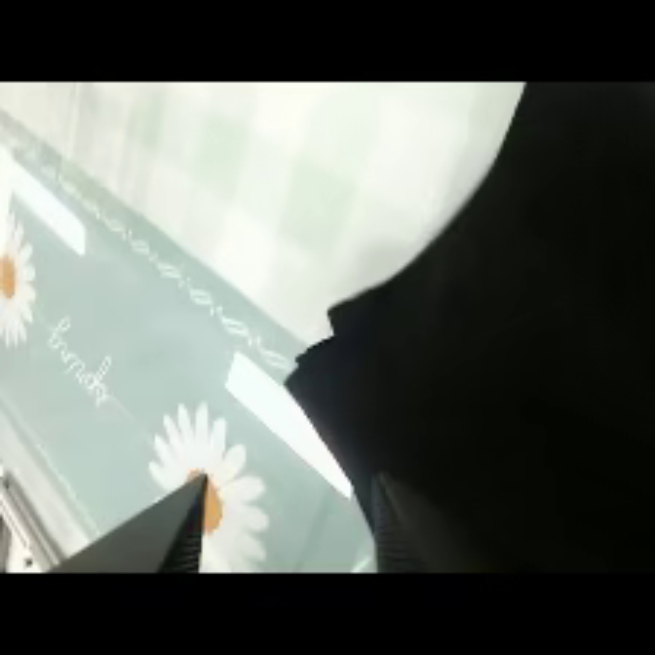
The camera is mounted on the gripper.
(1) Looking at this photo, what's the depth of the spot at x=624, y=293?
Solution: 8.1 inches.
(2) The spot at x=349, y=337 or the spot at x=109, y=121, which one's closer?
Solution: The spot at x=349, y=337.
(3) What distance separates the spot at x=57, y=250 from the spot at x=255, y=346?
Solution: 10.0 inches.
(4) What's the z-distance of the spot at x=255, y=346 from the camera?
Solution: 13.8 inches.
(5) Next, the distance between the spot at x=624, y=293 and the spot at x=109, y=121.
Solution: 13.3 inches.
